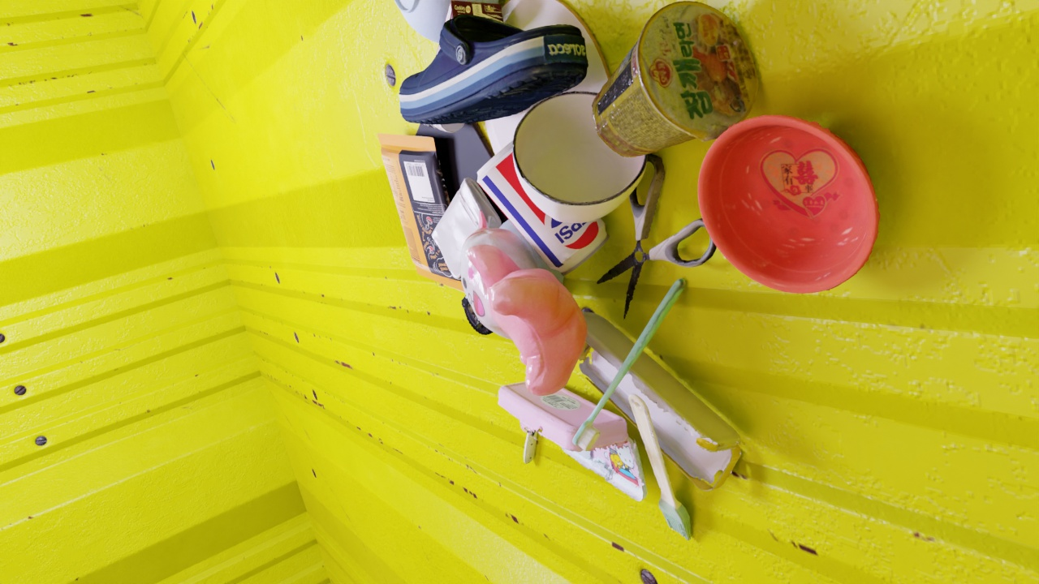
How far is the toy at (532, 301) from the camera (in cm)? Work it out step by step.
Edge pixels: (471, 234), (571, 372)
Real span: about 16.9 cm
Span in pixels = sqrt((571 - 471)^2 + (372 - 234)^2) = 170 px
Focal length: about 740 px
Distance = focal length * real span / span in pixels = 740 * 16.9 / 170 = 73.6 cm
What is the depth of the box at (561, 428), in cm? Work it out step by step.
Edge pixels: (499, 388), (643, 475)
Real span: about 19.1 cm
Span in pixels = sqrt((643 - 499)^2 + (475 - 388)^2) = 168 px
Distance = focal length * real span / span in pixels = 740 * 19.1 / 168 = 84.1 cm
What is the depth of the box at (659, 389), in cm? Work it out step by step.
Edge pixels: (584, 315), (736, 463)
Real span: about 20.7 cm
Span in pixels = sqrt((736 - 584)^2 + (463 - 315)^2) = 212 px
Distance = focal length * real span / span in pixels = 740 * 20.7 / 212 = 72.3 cm
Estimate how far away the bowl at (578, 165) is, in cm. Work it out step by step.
Edge pixels: (532, 107), (613, 210)
Real span: about 11.7 cm
Span in pixels = sqrt((613 - 532)^2 + (210 - 107)^2) = 131 px
Distance = focal length * real span / span in pixels = 740 * 11.7 / 131 = 66.1 cm
